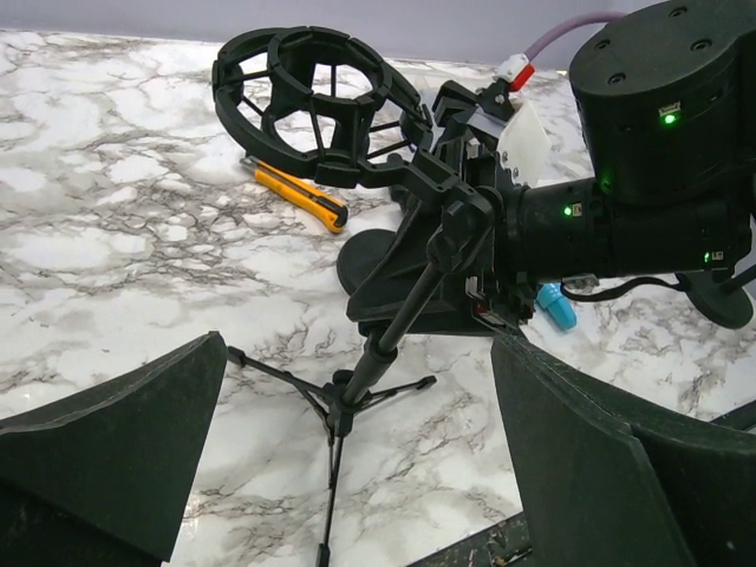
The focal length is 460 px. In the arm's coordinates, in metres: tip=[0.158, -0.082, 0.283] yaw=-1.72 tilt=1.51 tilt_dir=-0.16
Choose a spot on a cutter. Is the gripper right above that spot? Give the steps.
Cutter: pixel (301, 195)
Going straight down, the gripper lands at: (272, 512)
Gap right in the picture ≈ -0.014 m, ignoring height (the point only appears right of the landing spot because of the viewpoint)
Gap up in the picture ≈ 0.332 m
Picture right, in the arm's axes = (cos(yaw), sin(yaw)) = (cos(-1.72), sin(-1.72)) = (-0.149, -0.989)
Picture up, in the arm's axes = (-sin(yaw), cos(yaw)) = (0.989, -0.149)
Move = gap right × picture right + gap up × picture up = -0.014 × (-0.149, -0.989) + 0.332 × (0.989, -0.149) = (0.330, -0.036) m
Goal = tip + move = (0.158, -0.082) + (0.330, -0.036) = (0.488, -0.118) m
Distance to move = √(0.330² + (-0.036)²) = 0.332 m
Lined up (within 0.02 m)? 0.332 ≥ 0.02, so no
